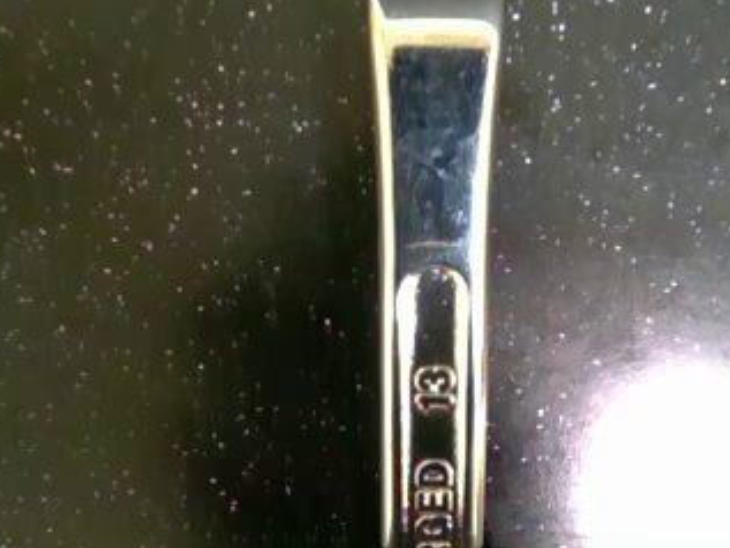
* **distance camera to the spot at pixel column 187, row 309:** 9 centimeters
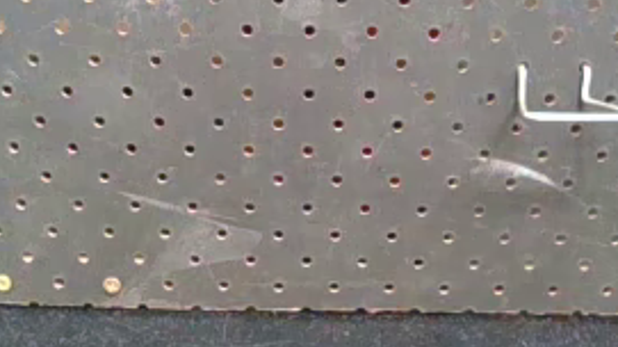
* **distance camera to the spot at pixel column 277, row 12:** 31 centimeters
